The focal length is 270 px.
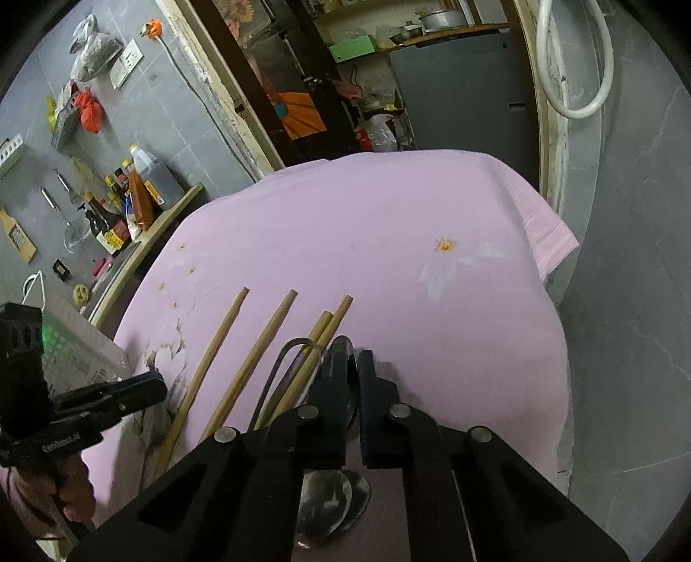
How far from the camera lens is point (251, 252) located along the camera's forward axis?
243mm

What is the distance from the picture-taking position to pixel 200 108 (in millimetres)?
479

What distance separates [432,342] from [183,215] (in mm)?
817

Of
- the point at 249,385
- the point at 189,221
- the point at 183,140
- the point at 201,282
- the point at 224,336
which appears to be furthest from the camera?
the point at 183,140

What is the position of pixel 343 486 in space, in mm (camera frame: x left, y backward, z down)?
(2, -98, 89)

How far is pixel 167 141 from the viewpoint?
0.56 m

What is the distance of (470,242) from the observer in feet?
0.53

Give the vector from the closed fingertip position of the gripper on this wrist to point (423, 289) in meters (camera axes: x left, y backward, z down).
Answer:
(-0.043, -0.023, -0.038)

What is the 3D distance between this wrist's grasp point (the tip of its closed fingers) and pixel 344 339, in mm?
13

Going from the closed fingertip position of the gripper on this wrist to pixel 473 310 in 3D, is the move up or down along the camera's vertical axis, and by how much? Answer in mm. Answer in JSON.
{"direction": "up", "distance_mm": 26}

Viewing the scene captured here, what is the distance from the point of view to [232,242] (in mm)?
269

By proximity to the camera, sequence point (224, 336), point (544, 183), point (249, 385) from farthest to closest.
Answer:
point (544, 183) → point (224, 336) → point (249, 385)

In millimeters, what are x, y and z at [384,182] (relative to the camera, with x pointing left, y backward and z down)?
(-35, -234, -102)

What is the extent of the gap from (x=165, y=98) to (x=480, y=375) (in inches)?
33.47

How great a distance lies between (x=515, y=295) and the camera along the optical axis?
12.6 centimetres

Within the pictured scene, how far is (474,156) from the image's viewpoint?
0.725 ft

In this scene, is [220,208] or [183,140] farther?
[183,140]

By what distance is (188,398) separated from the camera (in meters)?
0.17

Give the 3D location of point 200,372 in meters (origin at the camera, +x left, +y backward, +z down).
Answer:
(0.114, -0.176, 0.062)

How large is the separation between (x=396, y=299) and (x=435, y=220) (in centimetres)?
7.3

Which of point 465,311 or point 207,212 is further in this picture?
point 207,212

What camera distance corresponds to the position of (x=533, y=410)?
0.286ft

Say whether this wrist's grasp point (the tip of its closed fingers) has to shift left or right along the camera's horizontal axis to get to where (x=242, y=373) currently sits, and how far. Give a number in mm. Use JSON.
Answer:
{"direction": "left", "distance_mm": 71}

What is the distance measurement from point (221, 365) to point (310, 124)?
1408mm

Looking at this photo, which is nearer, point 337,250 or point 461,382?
point 461,382

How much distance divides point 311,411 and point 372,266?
4.72 inches

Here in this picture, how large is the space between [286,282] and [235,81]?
62.1cm
